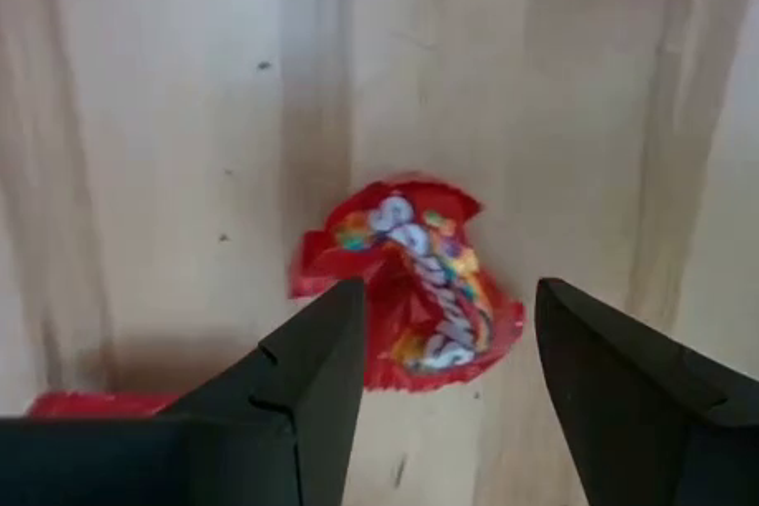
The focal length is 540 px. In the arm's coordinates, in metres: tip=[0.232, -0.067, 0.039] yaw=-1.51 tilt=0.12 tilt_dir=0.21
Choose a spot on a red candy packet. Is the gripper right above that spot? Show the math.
Red candy packet: pixel (392, 242)
Spot straight below the gripper: (459, 272)
Error right in the image ≈ -0.016 m
Error up in the image ≈ 0.007 m
Image right, in the arm's axes = (cos(yaw), sin(yaw)) = (cos(-1.51), sin(-1.51)) = (0.061, -0.998)
Image up, in the arm's axes = (-sin(yaw), cos(yaw)) = (0.998, 0.061)
Move = error right · image right + error up · image up = -0.016 · (0.061, -0.998) + 0.007 · (0.998, 0.061) = (0.006, 0.016) m
Target = tip + move = (0.232, -0.067) + (0.006, 0.016) = (0.238, -0.051) m
Distance to move = √(0.006² + 0.016²) = 0.017 m
Lined up (within 0.02 m)? 0.017 < 0.02, so yes
